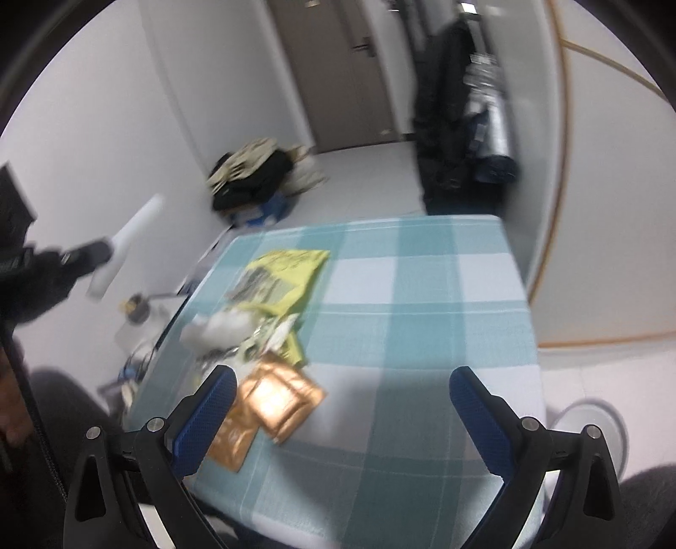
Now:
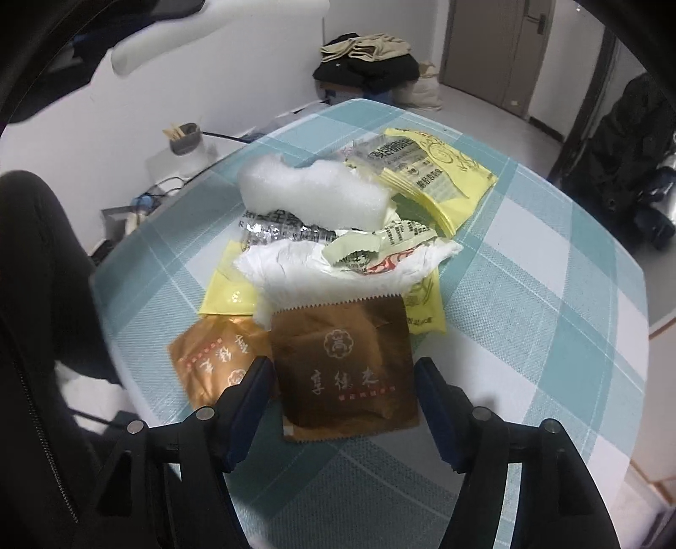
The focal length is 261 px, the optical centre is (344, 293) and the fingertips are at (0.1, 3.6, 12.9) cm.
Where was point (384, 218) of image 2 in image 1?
[257, 323]
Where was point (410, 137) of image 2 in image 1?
[262, 263]
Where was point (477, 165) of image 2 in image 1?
[310, 252]
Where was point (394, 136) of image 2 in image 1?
[253, 268]
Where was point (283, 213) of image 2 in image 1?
[213, 350]
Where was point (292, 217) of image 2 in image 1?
[217, 350]
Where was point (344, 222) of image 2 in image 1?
[239, 339]
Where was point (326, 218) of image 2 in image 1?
[230, 342]
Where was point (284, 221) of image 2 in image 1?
[215, 354]
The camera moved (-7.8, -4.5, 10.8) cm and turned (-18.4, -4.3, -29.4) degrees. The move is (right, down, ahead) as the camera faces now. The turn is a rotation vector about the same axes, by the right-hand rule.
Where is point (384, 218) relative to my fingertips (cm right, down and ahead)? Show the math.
In image 1: (257, 323)
Lens distortion: too large to triangulate
Estimated depth ≈ 13.5 cm
Right of the camera ≈ 2.2 cm
Down from the camera ≈ -4.0 cm
Offset = (right, down, depth) − fingertips = (2.2, -4.0, 13.5) − (0.1, 3.6, 12.9) = (2.1, -7.6, 0.6) cm
Would closing now pinch that exact spot? no
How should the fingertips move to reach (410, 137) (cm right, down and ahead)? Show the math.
In image 1: (262, 263)
Lens distortion: too large to triangulate
Estimated depth ≈ 17.7 cm
Right of the camera ≈ 5.3 cm
Down from the camera ≈ -12.5 cm
Offset = (right, down, depth) − fingertips = (5.3, -12.5, 17.7) − (0.1, 3.6, 12.9) = (5.2, -16.1, 4.8) cm
Would closing now pinch that exact spot? no
